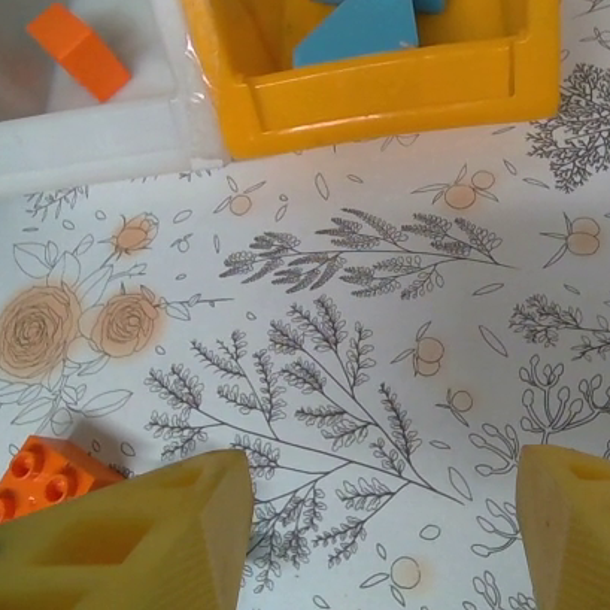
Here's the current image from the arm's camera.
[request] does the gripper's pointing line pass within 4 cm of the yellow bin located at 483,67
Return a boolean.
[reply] False
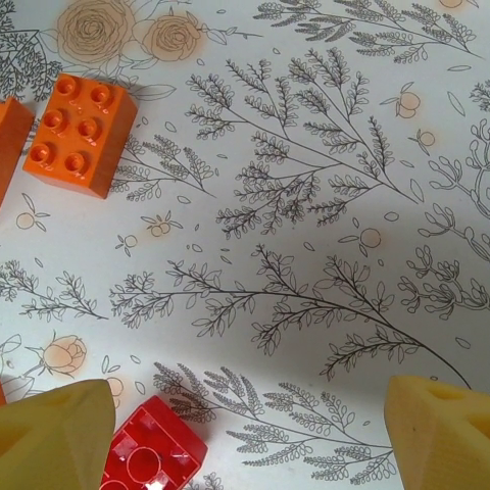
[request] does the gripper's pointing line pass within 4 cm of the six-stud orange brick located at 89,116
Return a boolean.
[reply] False
